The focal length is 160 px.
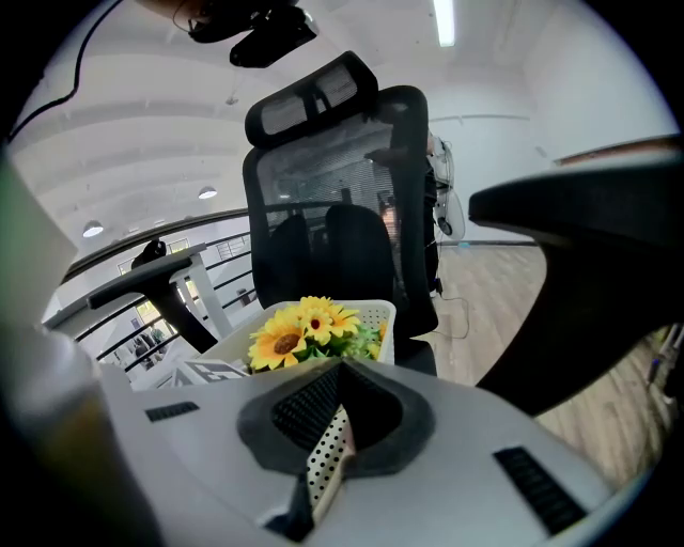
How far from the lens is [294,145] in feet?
1.079

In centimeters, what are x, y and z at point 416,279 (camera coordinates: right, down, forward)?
(12.6, 0.5, 27.2)

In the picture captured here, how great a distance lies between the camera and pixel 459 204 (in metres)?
0.963

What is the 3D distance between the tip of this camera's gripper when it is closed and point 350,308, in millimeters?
142

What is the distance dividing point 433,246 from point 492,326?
0.666 m

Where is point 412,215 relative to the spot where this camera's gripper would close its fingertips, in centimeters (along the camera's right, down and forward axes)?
(12.1, -15.7, 14.7)

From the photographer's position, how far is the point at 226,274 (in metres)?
1.307

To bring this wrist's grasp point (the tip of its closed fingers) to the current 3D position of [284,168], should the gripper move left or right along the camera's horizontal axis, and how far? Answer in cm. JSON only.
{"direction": "left", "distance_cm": 14.3}

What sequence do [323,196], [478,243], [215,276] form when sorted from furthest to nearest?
1. [478,243]
2. [215,276]
3. [323,196]

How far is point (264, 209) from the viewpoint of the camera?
38.1 cm

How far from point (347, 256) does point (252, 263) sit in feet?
0.900

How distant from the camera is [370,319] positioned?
23.8 centimetres

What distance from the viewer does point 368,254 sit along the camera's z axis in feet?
1.003

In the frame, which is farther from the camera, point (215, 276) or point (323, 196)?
point (215, 276)

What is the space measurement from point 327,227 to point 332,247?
0.146 ft

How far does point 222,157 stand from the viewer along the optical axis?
340.7 centimetres

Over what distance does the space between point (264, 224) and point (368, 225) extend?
0.892ft

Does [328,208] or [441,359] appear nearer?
[328,208]

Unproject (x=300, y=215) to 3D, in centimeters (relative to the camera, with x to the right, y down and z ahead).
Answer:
(-10.0, -13.9, 34.6)

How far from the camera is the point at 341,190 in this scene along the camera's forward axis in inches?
11.95

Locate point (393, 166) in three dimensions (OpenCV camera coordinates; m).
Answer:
(0.089, -0.200, 0.252)

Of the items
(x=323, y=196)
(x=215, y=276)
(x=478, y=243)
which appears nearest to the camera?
(x=323, y=196)

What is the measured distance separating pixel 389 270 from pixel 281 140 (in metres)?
0.435

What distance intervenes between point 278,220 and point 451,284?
1.527 metres

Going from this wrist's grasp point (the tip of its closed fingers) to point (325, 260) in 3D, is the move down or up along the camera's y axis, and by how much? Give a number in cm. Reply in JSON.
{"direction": "up", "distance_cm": 8.8}

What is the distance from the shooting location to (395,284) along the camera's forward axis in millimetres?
294
